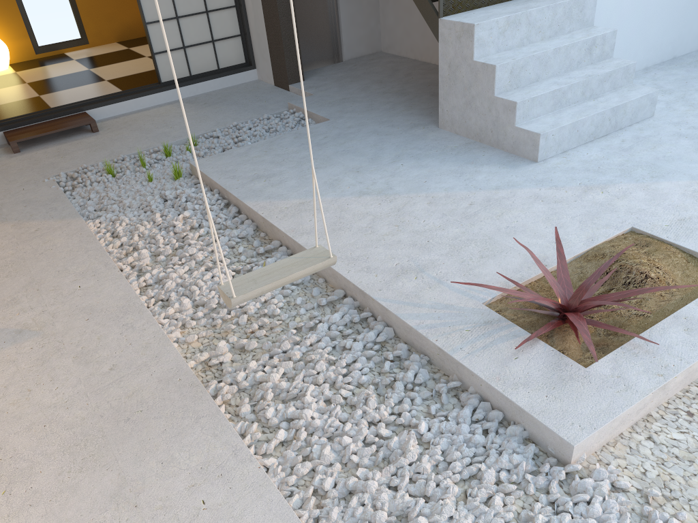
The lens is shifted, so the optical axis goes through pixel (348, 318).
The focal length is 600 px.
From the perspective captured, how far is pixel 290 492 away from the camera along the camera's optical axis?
2.00 m

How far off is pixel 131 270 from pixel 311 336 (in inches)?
50.2

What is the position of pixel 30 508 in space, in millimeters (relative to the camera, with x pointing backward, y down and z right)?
(-1995, 631, -1056)

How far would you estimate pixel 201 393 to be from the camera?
2.38m

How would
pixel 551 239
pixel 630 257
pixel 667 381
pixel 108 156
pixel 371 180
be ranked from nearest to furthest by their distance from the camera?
pixel 667 381, pixel 630 257, pixel 551 239, pixel 371 180, pixel 108 156

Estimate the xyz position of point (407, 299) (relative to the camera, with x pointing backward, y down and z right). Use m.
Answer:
(-2.67, -0.08, 0.26)

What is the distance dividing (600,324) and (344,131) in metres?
2.76

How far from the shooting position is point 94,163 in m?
4.60

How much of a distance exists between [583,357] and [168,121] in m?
4.33

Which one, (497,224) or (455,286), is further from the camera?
(497,224)

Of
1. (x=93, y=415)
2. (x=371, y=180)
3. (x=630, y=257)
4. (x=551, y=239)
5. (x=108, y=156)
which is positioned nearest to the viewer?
(x=93, y=415)

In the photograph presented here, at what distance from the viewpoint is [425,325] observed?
8.23 ft

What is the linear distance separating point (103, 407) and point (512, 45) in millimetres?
3382

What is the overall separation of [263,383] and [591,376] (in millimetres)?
1245

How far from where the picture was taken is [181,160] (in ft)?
15.0

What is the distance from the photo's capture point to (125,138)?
16.5ft

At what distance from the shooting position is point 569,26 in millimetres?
4189

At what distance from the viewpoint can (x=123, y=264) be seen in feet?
11.1

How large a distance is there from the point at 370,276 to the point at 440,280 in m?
0.33

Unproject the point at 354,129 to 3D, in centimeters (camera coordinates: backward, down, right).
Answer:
(-453, -142, 4)

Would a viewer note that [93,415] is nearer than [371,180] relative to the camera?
Yes

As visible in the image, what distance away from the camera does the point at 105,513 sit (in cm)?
195

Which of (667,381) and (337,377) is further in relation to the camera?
(337,377)
